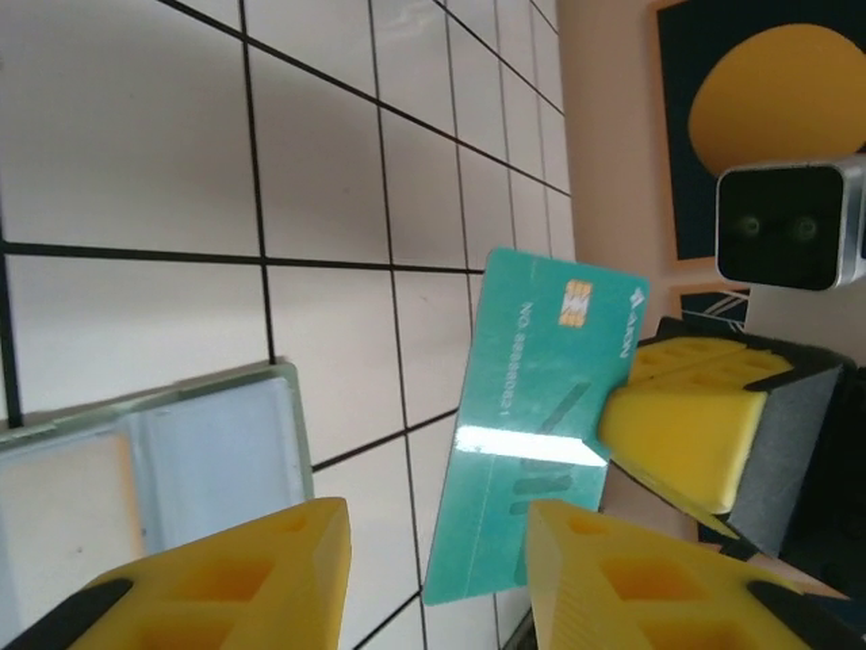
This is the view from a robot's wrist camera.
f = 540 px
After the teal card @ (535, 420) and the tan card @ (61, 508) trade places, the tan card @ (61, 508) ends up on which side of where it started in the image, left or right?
right
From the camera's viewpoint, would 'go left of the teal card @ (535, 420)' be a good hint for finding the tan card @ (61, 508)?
yes
